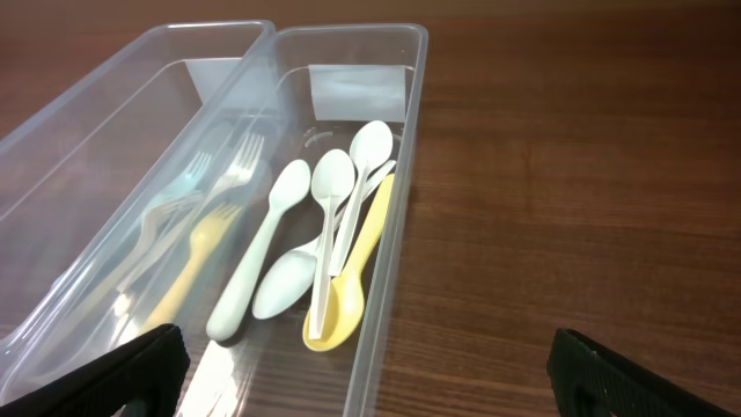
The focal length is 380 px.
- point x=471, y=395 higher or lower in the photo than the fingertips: lower
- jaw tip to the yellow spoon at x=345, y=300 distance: 5.4 inches
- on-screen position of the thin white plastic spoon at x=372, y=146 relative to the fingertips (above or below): above
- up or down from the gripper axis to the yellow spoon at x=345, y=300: down
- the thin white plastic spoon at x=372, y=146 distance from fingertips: 9.7 inches
